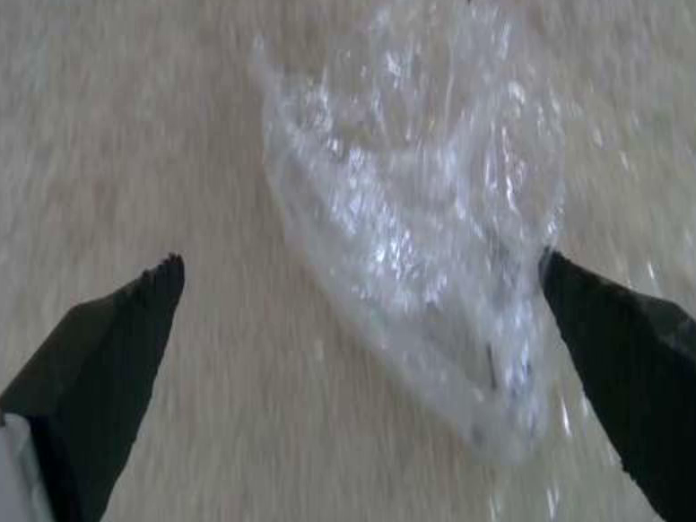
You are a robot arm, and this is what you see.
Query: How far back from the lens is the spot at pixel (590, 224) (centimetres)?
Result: 21.7 centimetres.
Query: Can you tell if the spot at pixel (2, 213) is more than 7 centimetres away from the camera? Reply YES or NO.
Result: YES
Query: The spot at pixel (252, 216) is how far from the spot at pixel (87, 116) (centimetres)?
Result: Looks like 7.7 centimetres.
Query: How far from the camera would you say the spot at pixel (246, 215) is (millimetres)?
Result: The depth is 187 millimetres.
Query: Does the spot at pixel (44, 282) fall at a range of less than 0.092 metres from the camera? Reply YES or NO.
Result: NO
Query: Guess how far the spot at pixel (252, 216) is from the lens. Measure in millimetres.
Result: Roughly 188 millimetres from the viewpoint.
